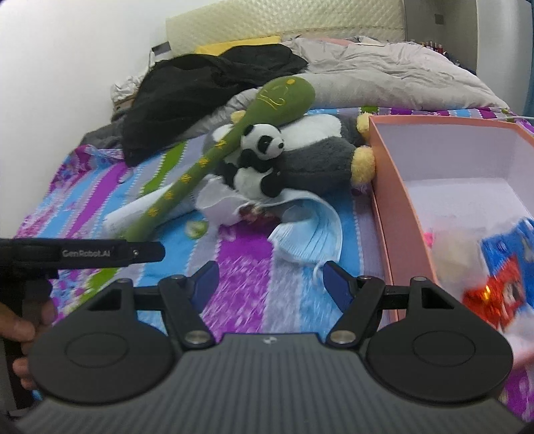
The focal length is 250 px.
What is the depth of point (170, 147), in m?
0.61
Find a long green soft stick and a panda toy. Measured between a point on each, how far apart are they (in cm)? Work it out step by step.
Long green soft stick: at (284, 98), depth ≈ 35.6 cm
Panda toy: at (254, 177), depth ≈ 33.3 cm
Offset in the image plane ≈ 13.3 cm
Depth offset = 35.6 - 33.3 = 2.3 cm
Total distance = √(offset in the image plane² + depth offset²) = √(13.3² + 2.3²) = 13.5 cm
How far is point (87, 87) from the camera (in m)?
1.22
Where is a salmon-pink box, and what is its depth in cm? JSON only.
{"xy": [438, 166], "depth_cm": 34.5}
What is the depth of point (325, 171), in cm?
31.1
